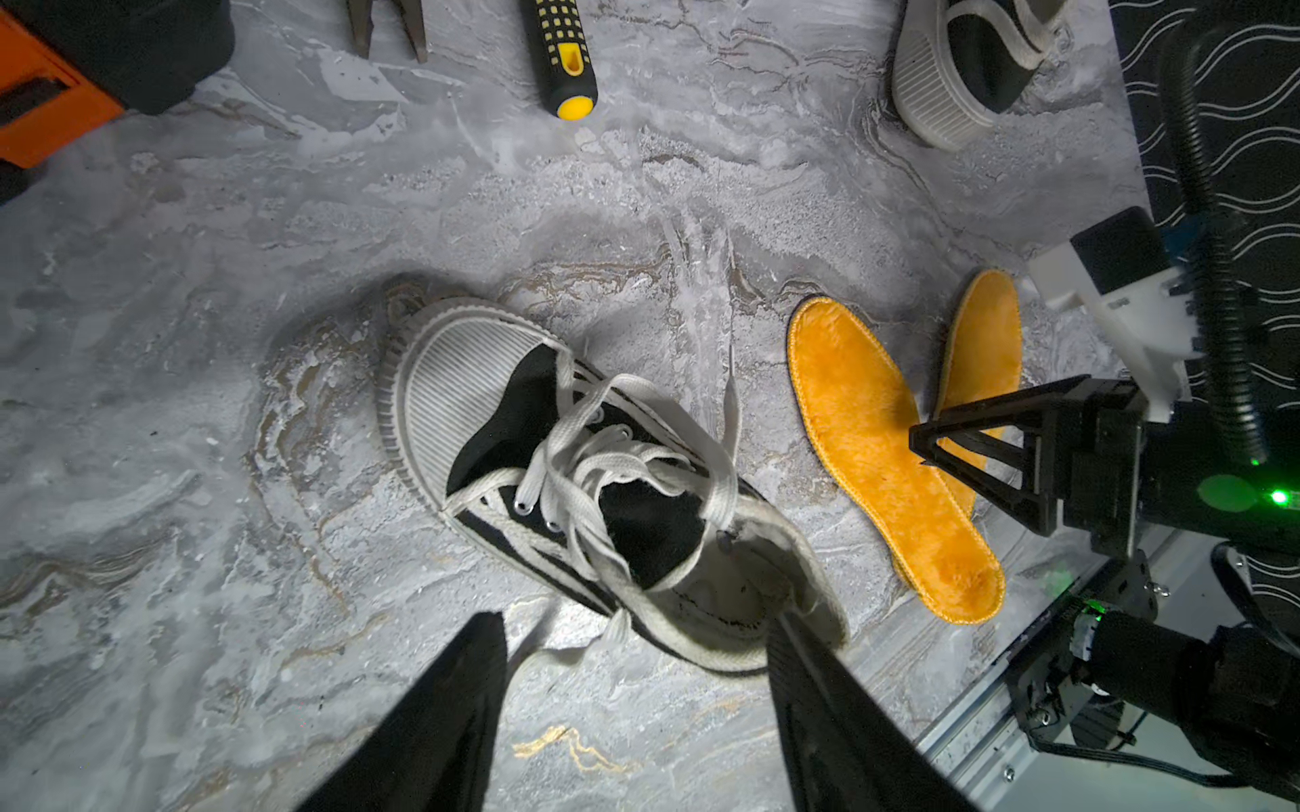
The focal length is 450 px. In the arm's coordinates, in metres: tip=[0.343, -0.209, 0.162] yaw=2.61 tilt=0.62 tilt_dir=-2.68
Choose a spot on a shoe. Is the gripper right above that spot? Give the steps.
Shoe: pixel (566, 466)
Spot straight below the gripper: (563, 538)
Offset right in the picture ≈ 0.001 m
Offset up in the picture ≈ 0.024 m
Picture right, in the arm's axes = (cos(yaw), sin(yaw)) = (cos(2.61), sin(2.61)) = (-0.862, 0.507)
Picture up, in the arm's axes = (-sin(yaw), cos(yaw)) = (-0.507, -0.862)
Move = offset right · picture right + offset up · picture up = 0.001 · (-0.862, 0.507) + 0.024 · (-0.507, -0.862) = (-0.013, -0.020) m
New position = tip + move = (0.343, -0.209) + (-0.013, -0.020) = (0.330, -0.229) m
Length of the move = √((-0.013)² + (-0.020)²) = 0.024 m
Lined up (within 0.02 m)? 0.024 ≥ 0.02, so no
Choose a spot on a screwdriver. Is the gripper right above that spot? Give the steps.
Screwdriver: pixel (557, 40)
Spot straight below the gripper: (563, 538)
Offset right in the picture ≈ 0.004 m
Offset up in the picture ≈ 0.206 m
Picture right, in the arm's axes = (cos(yaw), sin(yaw)) = (cos(2.61), sin(2.61)) = (-0.862, 0.507)
Picture up, in the arm's axes = (-sin(yaw), cos(yaw)) = (-0.507, -0.862)
Move = offset right · picture right + offset up · picture up = 0.004 · (-0.862, 0.507) + 0.206 · (-0.507, -0.862) = (-0.108, -0.176) m
New position = tip + move = (0.343, -0.209) + (-0.108, -0.176) = (0.235, -0.385) m
Length of the move = √((-0.108)² + (-0.176)²) = 0.206 m
Lined up (within 0.02 m)? 0.206 ≥ 0.02, so no
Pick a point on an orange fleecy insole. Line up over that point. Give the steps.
Orange fleecy insole: pixel (850, 387)
Spot straight below the gripper: (563, 538)
Offset right in the picture ≈ 0.203 m
Offset up in the picture ≈ 0.055 m
Picture right, in the arm's axes = (cos(yaw), sin(yaw)) = (cos(2.61), sin(2.61)) = (-0.862, 0.507)
Picture up, in the arm's axes = (-sin(yaw), cos(yaw)) = (-0.507, -0.862)
Move = offset right · picture right + offset up · picture up = 0.203 · (-0.862, 0.507) + 0.055 · (-0.507, -0.862) = (-0.203, 0.056) m
New position = tip + move = (0.343, -0.209) + (-0.203, 0.056) = (0.140, -0.153) m
Length of the move = √((-0.203)² + 0.056²) = 0.211 m
Lined up already (within 0.02 m)? 0.211 ≥ 0.02, so no
